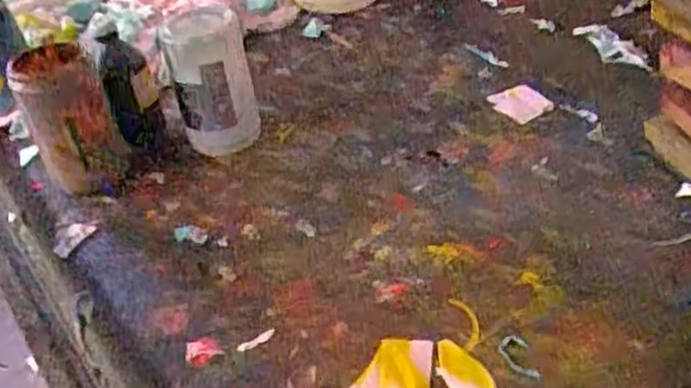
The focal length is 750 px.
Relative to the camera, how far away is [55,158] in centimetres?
92.1

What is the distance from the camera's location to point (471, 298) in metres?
0.74

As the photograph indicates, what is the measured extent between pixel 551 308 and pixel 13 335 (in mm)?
1620

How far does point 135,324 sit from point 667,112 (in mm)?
617

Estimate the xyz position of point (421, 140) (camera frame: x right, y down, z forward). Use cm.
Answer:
(10.5, -7.2, 102.2)

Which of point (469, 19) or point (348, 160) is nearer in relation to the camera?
point (348, 160)

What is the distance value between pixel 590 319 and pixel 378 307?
0.668 feet

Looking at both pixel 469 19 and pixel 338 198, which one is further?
pixel 469 19

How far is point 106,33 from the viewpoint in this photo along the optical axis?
0.92 meters

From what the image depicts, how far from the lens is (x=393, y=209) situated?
2.880ft

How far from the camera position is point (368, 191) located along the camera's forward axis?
91.5 cm

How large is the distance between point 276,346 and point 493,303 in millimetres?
212

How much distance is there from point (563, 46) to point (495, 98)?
202 mm

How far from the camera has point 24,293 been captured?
0.85 metres

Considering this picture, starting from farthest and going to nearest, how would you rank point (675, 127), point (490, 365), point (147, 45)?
point (147, 45) > point (675, 127) > point (490, 365)

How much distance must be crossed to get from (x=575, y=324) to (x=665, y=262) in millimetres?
133

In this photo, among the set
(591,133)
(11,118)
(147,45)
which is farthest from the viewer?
(147,45)

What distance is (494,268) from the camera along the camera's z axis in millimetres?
769

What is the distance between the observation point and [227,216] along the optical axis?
0.90 m

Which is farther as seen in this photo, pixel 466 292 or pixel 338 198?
pixel 338 198

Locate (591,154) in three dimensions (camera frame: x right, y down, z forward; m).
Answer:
(0.303, -0.048, 0.909)

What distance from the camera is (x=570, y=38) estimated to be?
112.0cm

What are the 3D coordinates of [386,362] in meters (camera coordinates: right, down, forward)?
(0.037, 0.151, 0.677)
